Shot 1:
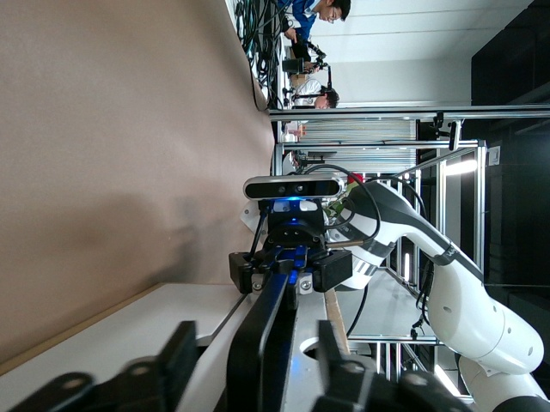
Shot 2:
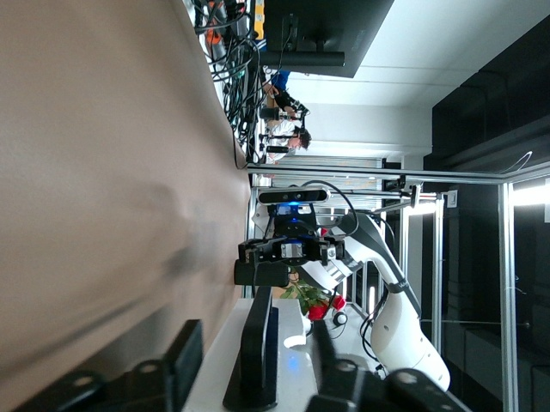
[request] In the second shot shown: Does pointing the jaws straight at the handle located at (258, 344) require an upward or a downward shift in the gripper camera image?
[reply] The gripper, to aim squarely at the handle located at (258, 344), must move in the image down.
